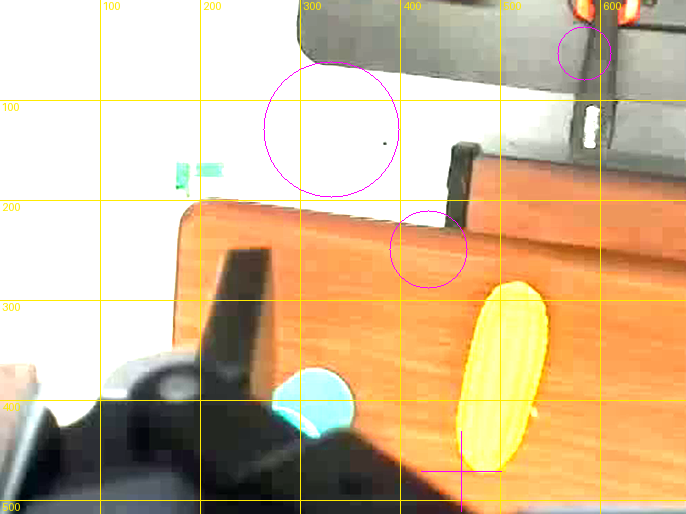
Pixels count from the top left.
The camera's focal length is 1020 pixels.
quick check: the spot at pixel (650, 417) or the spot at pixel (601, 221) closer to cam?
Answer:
the spot at pixel (650, 417)
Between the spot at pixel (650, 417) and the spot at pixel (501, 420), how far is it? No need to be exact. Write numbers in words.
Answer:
seven centimetres
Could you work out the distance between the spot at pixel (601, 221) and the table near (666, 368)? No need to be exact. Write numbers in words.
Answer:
fifty-eight centimetres
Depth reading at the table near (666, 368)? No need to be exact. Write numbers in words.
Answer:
forty-eight centimetres
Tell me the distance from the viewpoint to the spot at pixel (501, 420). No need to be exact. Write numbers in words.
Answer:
forty-nine centimetres
